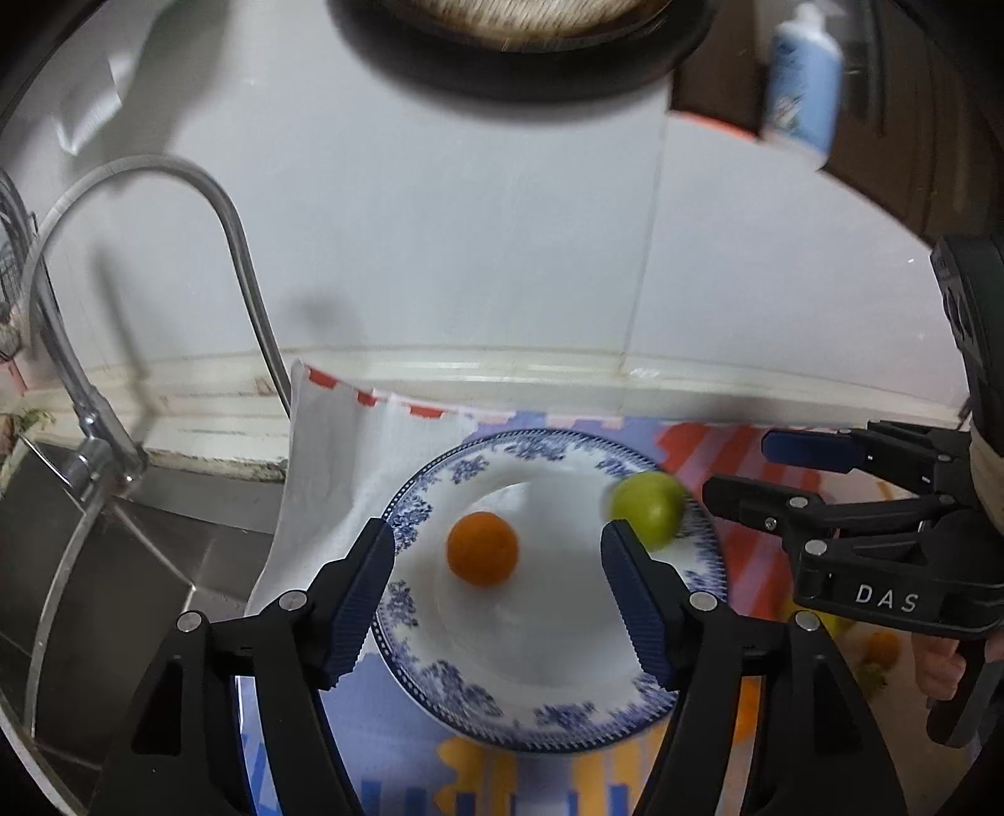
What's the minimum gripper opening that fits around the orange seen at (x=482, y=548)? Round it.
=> ~4 centimetres
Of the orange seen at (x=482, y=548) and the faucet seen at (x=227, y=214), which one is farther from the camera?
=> The orange
